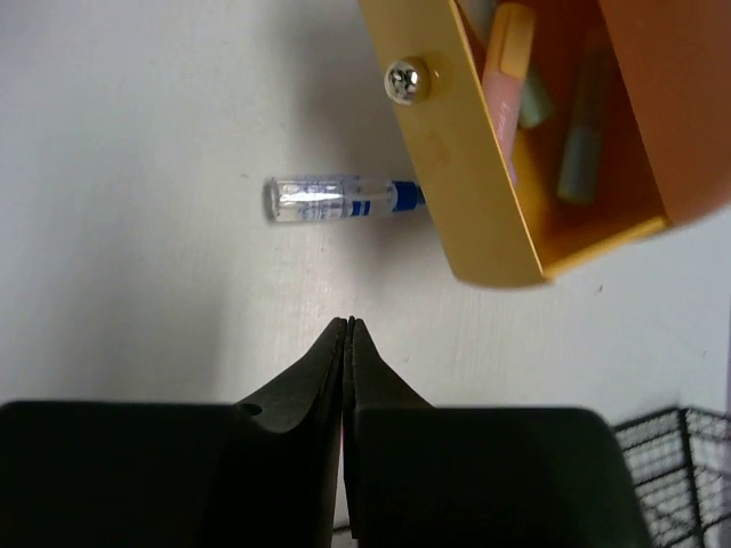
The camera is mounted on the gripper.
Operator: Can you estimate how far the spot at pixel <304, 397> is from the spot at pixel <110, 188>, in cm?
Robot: I'd say 28.6 centimeters.
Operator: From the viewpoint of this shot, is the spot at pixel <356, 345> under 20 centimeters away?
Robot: yes
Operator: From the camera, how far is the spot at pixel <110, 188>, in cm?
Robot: Looks like 30.3 centimeters.
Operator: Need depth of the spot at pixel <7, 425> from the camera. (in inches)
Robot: I'd say 1.3 inches.
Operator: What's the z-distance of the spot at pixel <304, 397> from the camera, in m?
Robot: I'd estimate 0.084 meters.
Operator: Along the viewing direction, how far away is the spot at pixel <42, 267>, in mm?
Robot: Estimated at 291 millimeters.
